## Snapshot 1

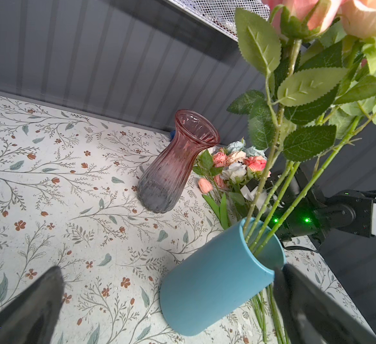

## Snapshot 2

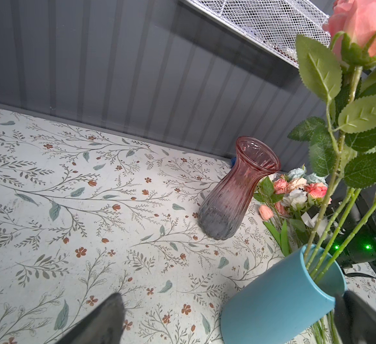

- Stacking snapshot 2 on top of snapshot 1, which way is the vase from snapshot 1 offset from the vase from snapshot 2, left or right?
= left
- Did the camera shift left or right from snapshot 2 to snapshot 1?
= right
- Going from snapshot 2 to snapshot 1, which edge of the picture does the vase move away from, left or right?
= right
